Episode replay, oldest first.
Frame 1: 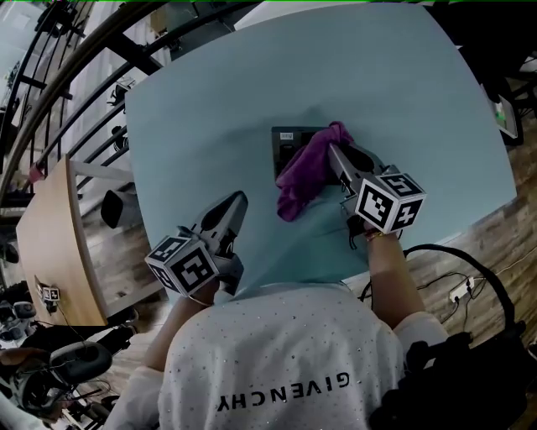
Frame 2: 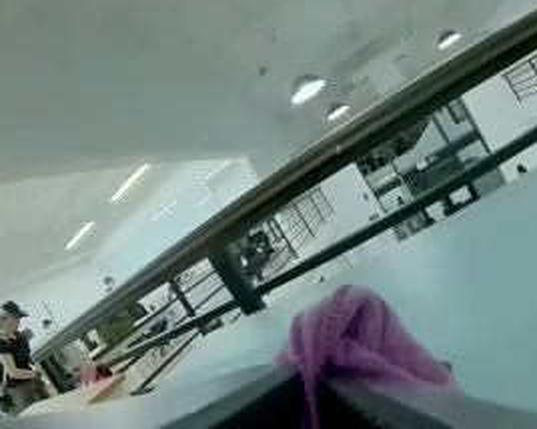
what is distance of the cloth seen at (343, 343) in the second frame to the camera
10 centimetres.
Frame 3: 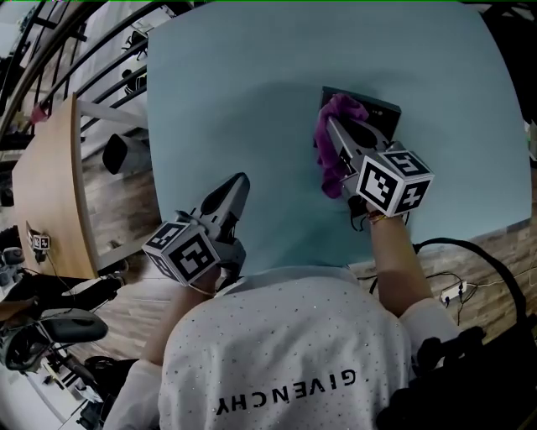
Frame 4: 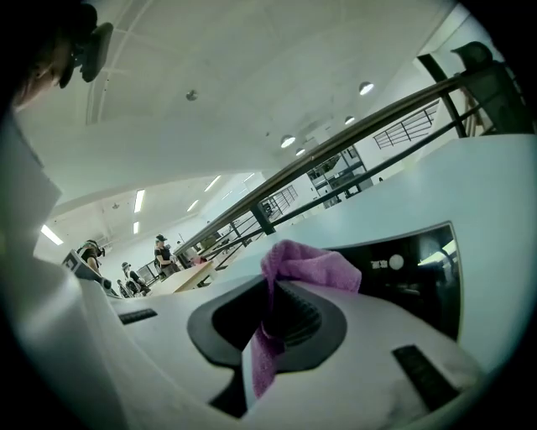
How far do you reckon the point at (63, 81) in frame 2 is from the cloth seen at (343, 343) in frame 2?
329 centimetres.
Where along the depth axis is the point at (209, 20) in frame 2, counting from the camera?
319 centimetres.
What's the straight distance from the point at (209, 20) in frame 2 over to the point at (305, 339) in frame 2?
392 centimetres.
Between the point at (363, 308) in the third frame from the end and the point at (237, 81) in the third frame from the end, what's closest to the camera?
The point at (363, 308) in the third frame from the end.
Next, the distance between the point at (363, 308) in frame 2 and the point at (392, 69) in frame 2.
661 centimetres.
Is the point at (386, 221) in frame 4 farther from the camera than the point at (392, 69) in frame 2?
No.
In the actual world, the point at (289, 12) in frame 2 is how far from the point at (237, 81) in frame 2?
125 centimetres.
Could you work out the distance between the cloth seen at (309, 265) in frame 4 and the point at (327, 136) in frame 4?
665 centimetres.
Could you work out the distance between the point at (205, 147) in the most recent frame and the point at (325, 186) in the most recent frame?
591 centimetres.
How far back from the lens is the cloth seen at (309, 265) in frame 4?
10 centimetres.
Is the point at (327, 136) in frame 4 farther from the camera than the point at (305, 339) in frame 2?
Yes.
